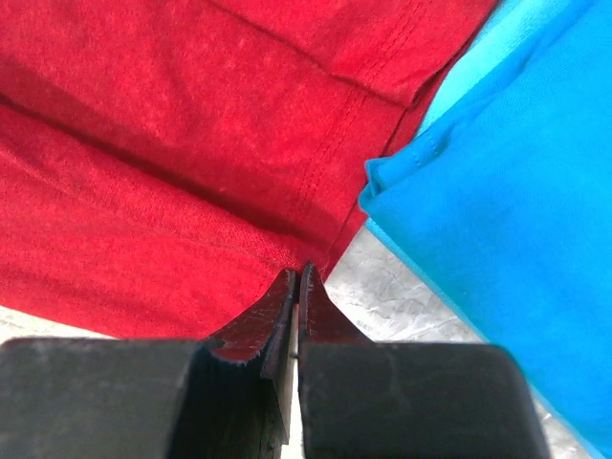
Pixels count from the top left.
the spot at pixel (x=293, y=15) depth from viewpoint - 5.4 inches
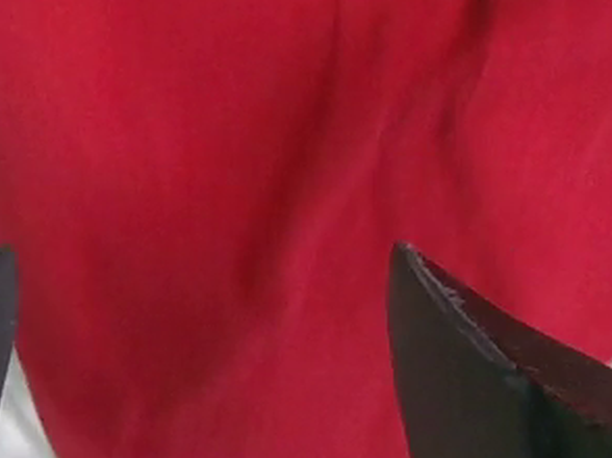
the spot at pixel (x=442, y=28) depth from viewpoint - 10.1 inches
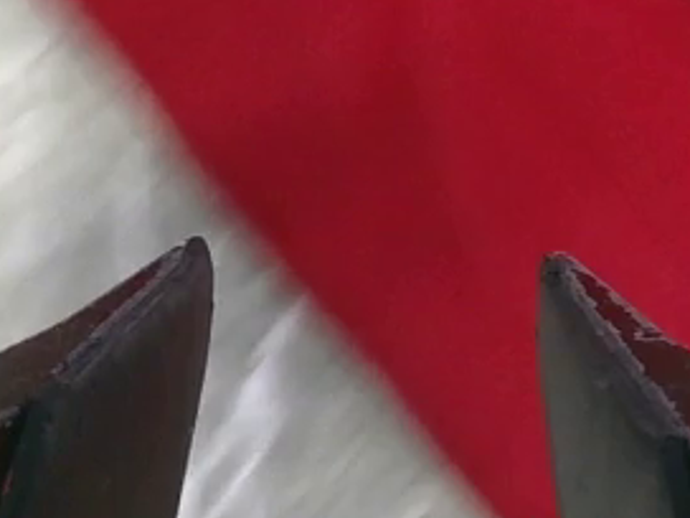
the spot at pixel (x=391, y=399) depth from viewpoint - 12.0 inches
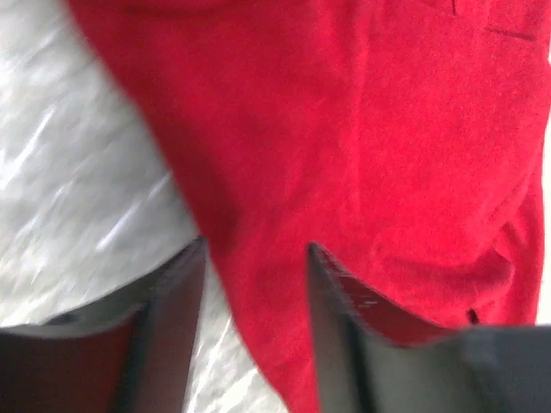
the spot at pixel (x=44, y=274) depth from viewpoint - 6.0 inches
